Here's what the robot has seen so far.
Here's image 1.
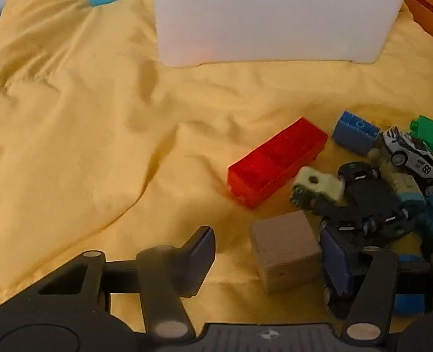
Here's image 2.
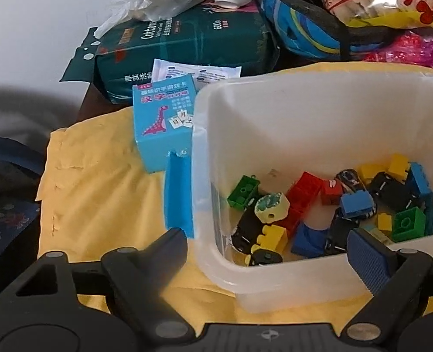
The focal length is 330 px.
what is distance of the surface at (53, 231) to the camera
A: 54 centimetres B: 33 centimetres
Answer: B
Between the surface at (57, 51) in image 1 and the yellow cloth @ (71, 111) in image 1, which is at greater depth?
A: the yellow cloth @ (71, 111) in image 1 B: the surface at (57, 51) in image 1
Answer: B
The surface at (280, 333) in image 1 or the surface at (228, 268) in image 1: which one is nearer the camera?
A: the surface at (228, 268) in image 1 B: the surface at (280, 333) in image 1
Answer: B
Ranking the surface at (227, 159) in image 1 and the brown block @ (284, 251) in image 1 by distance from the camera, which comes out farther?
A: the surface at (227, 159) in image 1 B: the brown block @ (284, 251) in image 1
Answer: A
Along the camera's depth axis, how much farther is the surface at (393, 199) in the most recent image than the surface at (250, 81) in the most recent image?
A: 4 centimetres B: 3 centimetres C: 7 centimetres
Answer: A
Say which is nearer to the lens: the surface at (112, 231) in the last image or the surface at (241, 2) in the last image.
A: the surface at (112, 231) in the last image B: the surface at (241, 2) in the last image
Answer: A
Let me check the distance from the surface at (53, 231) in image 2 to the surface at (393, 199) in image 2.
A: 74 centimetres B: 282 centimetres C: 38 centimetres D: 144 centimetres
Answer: C
